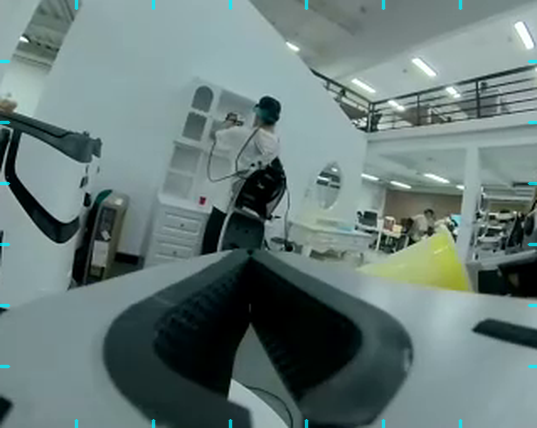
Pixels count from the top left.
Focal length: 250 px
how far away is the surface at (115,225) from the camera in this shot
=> Approx. 5.3 feet.
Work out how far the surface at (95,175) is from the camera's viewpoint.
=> Approx. 5.5 feet.
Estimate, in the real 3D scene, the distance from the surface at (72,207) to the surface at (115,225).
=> Approx. 2.1 feet.
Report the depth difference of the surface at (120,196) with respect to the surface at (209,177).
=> Approx. -1.4 feet.
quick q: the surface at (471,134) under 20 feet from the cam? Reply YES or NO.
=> YES.
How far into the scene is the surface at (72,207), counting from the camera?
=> Approx. 3.3 feet.
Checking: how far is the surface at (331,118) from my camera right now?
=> Approx. 10.0 feet.
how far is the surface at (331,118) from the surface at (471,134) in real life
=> Approx. 8.9 feet.
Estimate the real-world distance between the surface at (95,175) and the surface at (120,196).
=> Approx. 0.9 feet.
